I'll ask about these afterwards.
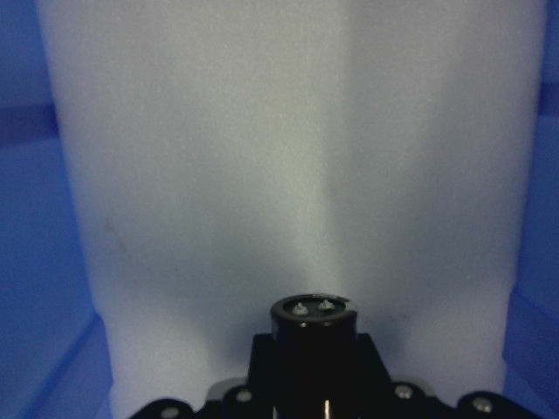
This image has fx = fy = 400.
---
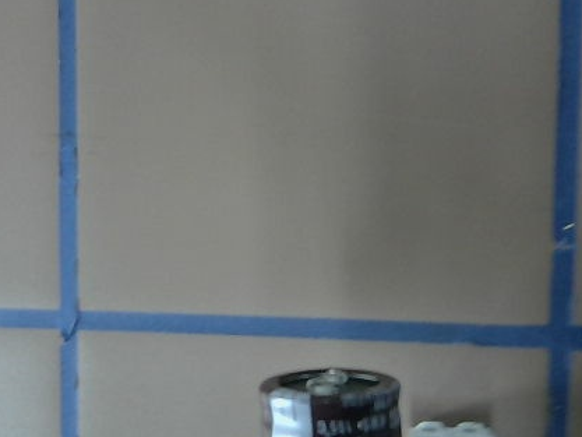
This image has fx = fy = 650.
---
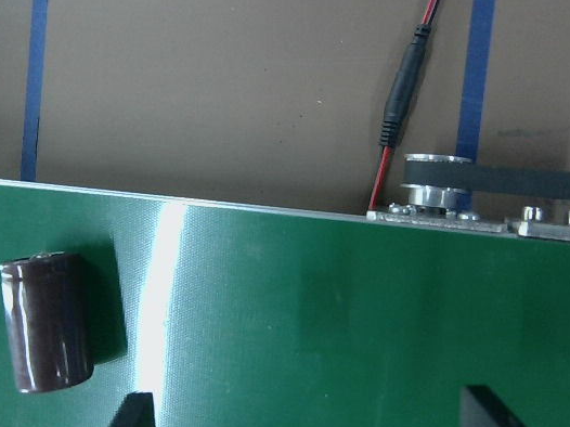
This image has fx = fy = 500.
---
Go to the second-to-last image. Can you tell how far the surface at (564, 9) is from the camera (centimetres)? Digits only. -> 29
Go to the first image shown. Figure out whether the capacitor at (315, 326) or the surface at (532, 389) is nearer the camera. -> capacitor at (315, 326)
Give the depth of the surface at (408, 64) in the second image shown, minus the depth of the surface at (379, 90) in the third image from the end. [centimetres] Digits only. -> 15
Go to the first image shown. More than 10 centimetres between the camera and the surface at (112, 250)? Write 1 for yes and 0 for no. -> 1
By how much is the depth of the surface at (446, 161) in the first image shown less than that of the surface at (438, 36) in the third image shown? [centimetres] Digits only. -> 8
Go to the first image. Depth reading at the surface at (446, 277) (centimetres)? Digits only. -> 17
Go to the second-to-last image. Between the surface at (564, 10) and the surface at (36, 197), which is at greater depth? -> surface at (36, 197)
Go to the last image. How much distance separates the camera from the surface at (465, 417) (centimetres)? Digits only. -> 14
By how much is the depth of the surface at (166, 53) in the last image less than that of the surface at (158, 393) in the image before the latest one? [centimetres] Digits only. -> 5
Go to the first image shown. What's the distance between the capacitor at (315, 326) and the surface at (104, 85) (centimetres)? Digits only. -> 12
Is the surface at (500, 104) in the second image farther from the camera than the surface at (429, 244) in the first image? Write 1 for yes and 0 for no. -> 1
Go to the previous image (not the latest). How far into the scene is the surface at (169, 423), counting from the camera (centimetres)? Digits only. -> 32
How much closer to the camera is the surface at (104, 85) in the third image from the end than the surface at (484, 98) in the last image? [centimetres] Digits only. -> 9
